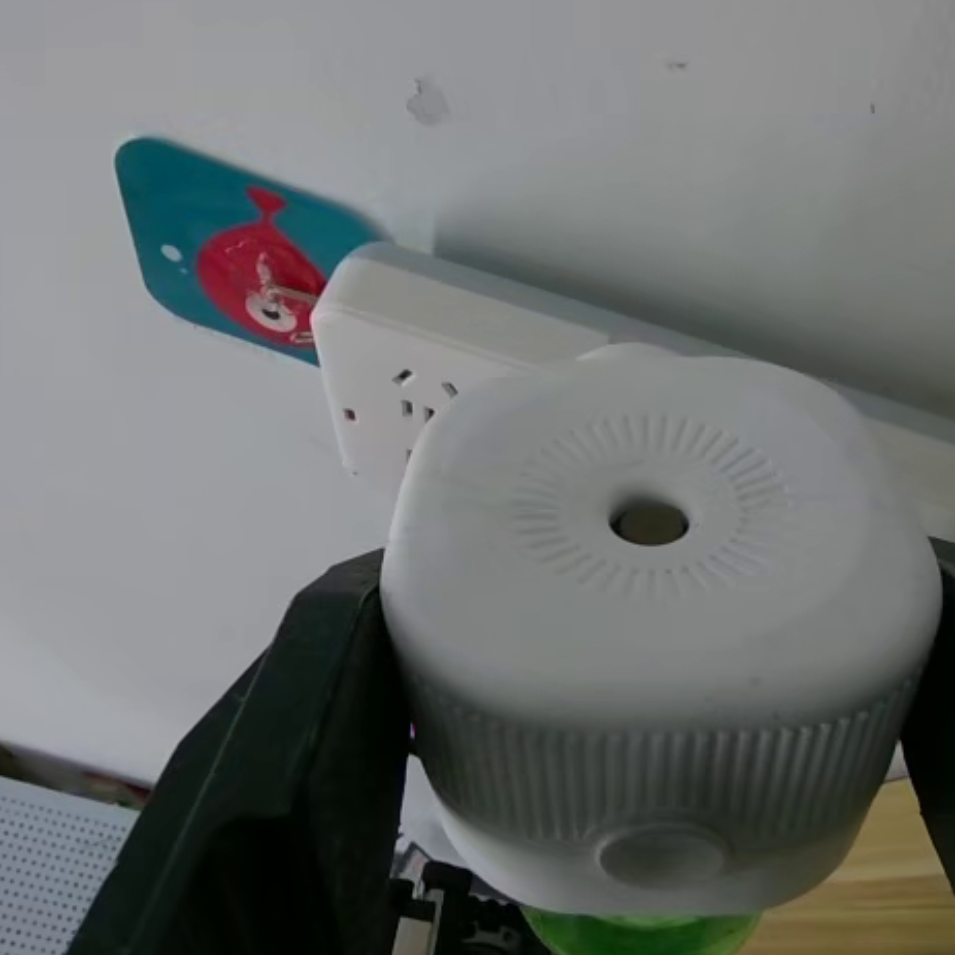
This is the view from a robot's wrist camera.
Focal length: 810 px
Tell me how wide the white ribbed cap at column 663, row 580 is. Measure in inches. 2.0
